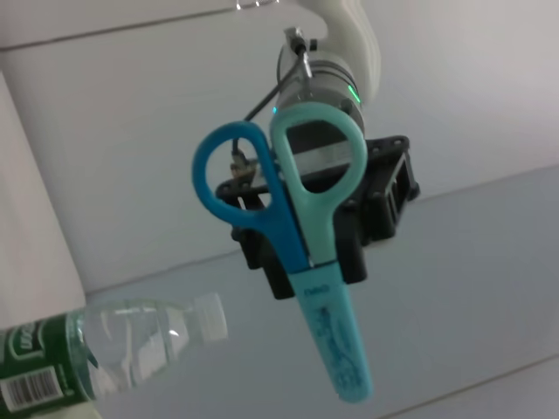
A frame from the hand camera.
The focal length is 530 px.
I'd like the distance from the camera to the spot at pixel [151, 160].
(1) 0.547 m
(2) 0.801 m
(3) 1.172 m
(2)

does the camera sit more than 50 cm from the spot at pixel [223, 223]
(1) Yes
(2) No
(1)

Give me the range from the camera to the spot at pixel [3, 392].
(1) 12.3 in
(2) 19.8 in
(1)

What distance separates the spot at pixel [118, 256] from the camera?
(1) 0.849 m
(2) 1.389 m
(1)

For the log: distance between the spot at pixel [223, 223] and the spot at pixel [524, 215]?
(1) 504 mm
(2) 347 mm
(1)

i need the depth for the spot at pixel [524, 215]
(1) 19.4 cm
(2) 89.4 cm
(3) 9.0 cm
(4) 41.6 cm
(2)

